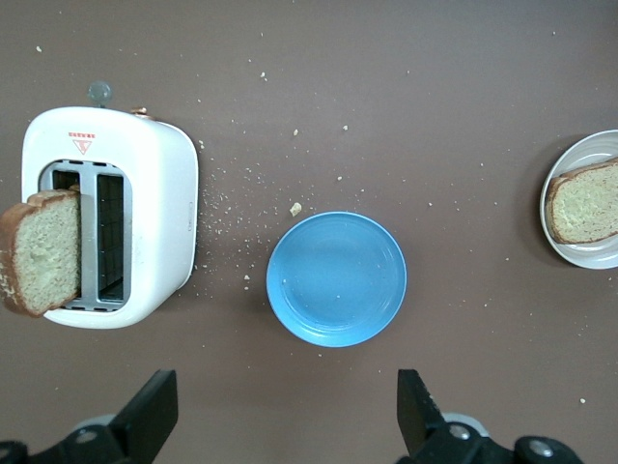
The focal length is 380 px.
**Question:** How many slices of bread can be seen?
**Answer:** There are two slices of bread.

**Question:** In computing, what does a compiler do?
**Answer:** A compiler translates source code into another form, such as machine code, that a computer can run.

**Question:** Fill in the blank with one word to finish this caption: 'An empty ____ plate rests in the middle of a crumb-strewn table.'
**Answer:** Blue

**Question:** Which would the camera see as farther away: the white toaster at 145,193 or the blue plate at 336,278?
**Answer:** The blue plate.

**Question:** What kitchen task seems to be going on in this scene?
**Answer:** Toasting bread

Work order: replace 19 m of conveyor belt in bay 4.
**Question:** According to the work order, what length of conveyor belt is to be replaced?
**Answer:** The work order calls for 19 m of conveyor belt to be replaced.

